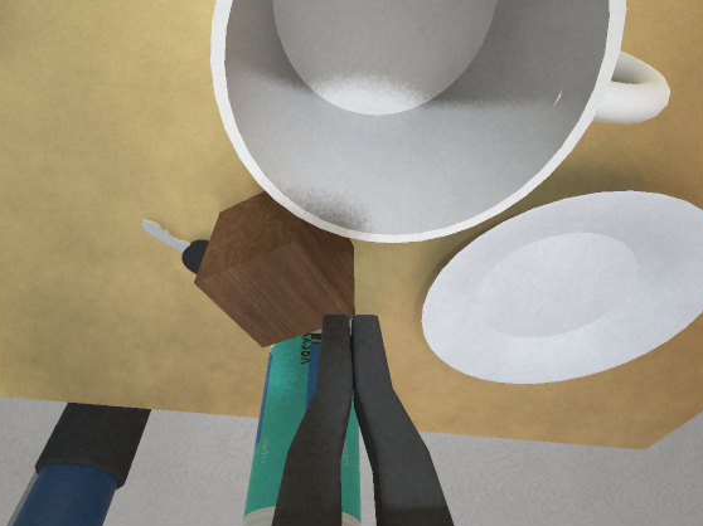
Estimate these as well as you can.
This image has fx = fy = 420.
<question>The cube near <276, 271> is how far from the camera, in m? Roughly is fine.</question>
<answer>0.18m</answer>
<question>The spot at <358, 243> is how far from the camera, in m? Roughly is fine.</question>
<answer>0.24m</answer>
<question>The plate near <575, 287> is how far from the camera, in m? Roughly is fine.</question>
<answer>0.26m</answer>
